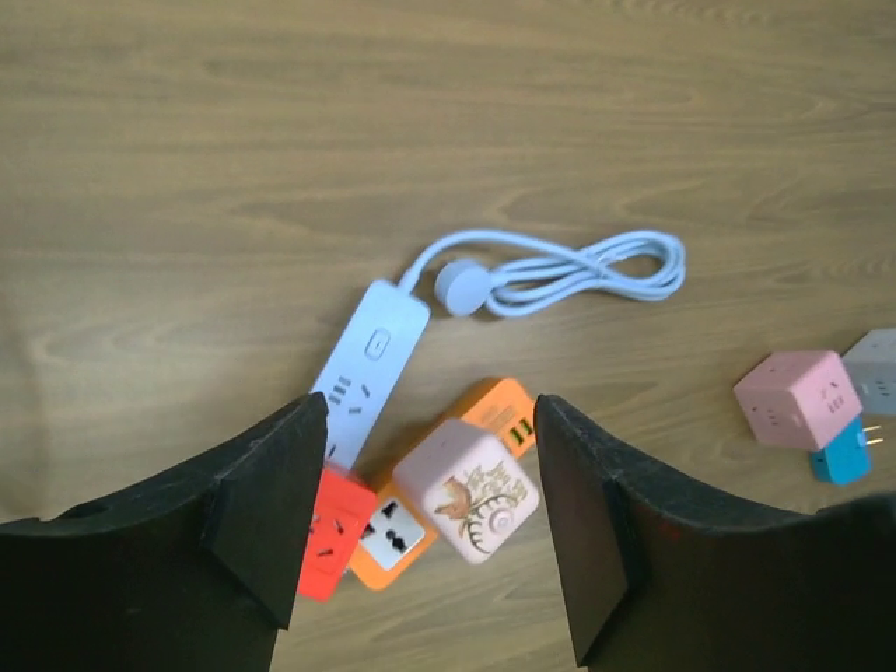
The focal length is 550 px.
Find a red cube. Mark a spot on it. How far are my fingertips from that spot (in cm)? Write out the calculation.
Where the fingertips would meet: pixel (430, 403), depth ≈ 14.9 cm
Red cube: pixel (333, 532), depth ≈ 27.1 cm
Ahead = object depth - fingertip depth = 27.1 - 14.9 = 12.2 cm
Right of the fingertips ≈ -5.3 cm
Down from the fingertips ≈ 7.7 cm
Straight-line distance = √(ahead² + right² + down²) = √(12.2² + (-5.3)² + 7.7²) = 15.4 cm
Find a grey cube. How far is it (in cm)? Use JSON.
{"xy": [875, 367], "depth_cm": 47.9}
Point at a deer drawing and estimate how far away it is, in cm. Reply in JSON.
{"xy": [466, 489], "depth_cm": 29.1}
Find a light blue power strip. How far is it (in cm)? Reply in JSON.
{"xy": [367, 357], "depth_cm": 34.0}
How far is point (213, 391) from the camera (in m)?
0.335
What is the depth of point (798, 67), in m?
0.518
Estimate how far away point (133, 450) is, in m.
0.319
